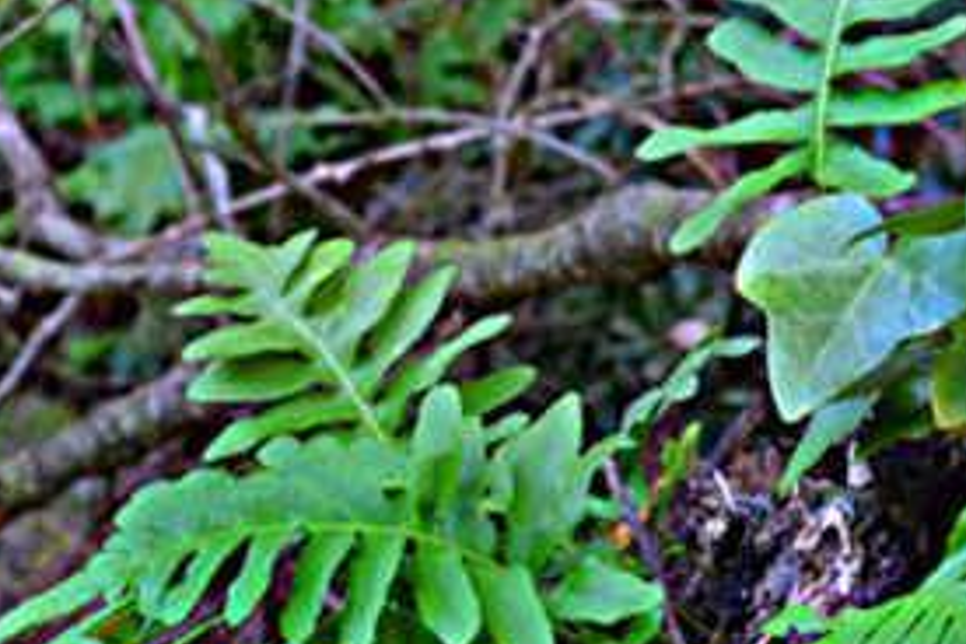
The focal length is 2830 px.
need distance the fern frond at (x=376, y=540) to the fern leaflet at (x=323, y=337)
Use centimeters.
11.3 centimeters
